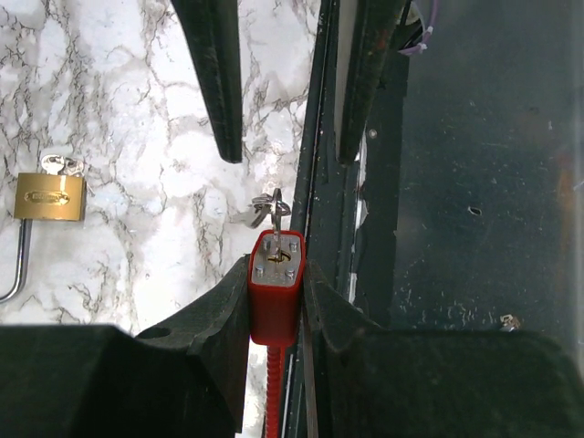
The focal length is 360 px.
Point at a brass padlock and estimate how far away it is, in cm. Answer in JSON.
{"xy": [46, 196], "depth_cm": 34.5}
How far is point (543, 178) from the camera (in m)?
0.589
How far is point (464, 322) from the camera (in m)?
0.502
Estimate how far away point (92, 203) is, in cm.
37.2
